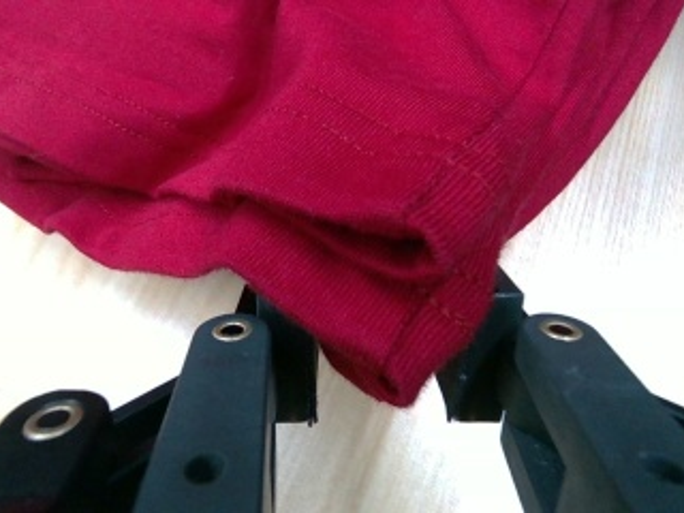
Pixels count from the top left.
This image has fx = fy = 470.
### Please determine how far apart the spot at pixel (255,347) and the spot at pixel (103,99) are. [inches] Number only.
2.8

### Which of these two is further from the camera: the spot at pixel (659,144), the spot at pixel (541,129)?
spot at pixel (659,144)

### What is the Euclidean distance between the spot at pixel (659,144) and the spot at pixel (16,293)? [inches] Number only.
10.6

